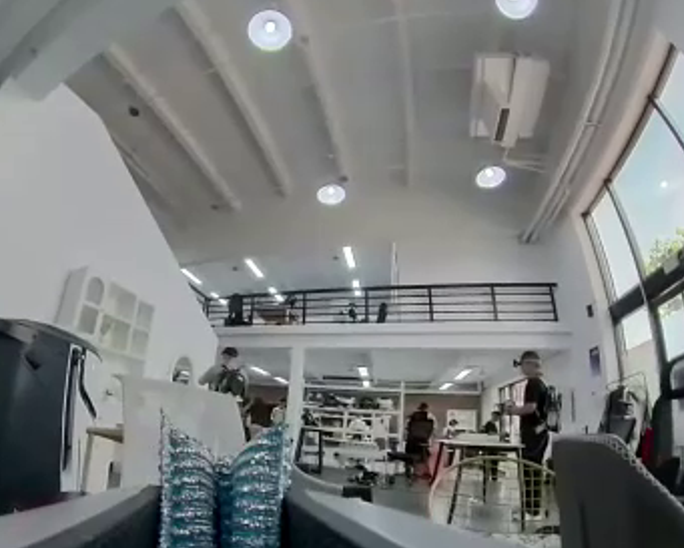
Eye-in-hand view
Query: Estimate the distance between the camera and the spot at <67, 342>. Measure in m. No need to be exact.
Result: 0.8 m.
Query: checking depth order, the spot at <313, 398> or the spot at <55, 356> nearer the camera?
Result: The spot at <55, 356>.
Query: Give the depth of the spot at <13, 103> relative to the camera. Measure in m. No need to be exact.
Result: 1.0 m.
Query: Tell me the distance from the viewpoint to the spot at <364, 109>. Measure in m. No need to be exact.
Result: 5.0 m.
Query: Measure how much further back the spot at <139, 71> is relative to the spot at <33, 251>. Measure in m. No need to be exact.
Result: 2.4 m.
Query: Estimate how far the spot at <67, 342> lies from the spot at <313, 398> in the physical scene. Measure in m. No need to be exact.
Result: 4.9 m.
